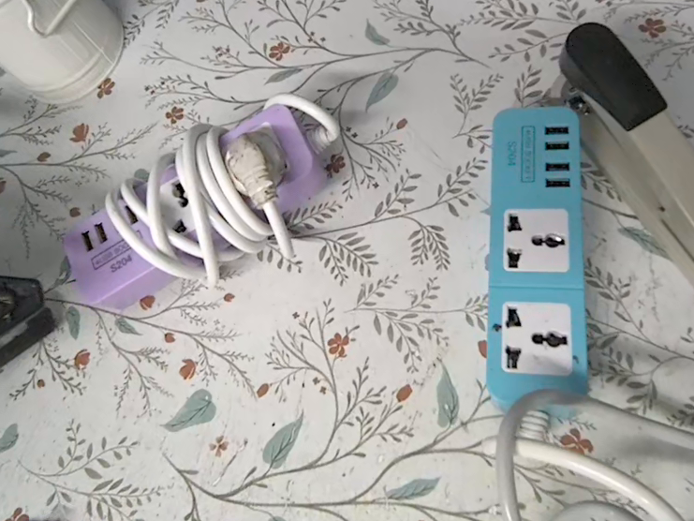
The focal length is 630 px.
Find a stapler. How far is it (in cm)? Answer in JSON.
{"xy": [638, 146], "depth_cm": 32.8}
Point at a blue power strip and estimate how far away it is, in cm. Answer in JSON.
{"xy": [538, 208], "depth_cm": 34.4}
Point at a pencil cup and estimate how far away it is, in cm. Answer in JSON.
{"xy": [32, 17], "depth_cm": 43.1}
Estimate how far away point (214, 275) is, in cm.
36.8
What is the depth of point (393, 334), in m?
0.366
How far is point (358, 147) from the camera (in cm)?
42.3
